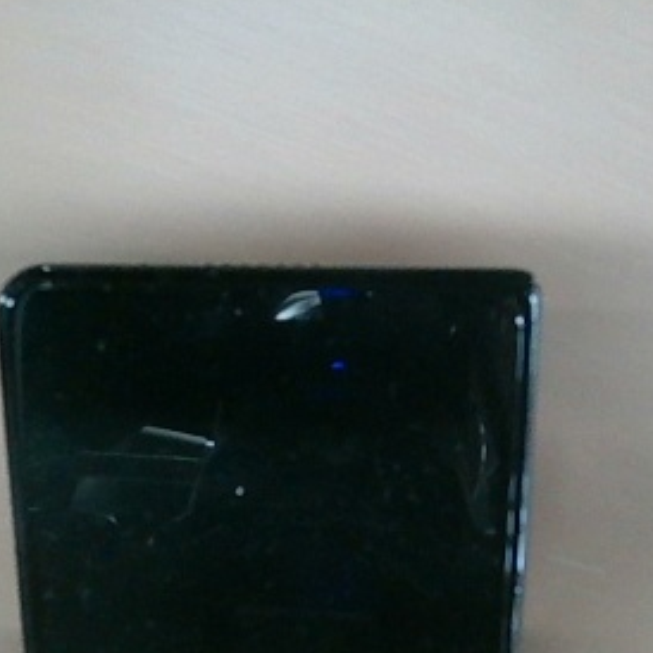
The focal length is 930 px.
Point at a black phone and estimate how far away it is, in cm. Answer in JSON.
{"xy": [272, 458], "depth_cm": 12.2}
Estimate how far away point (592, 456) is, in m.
0.184
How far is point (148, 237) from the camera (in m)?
0.175
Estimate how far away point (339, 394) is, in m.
0.119
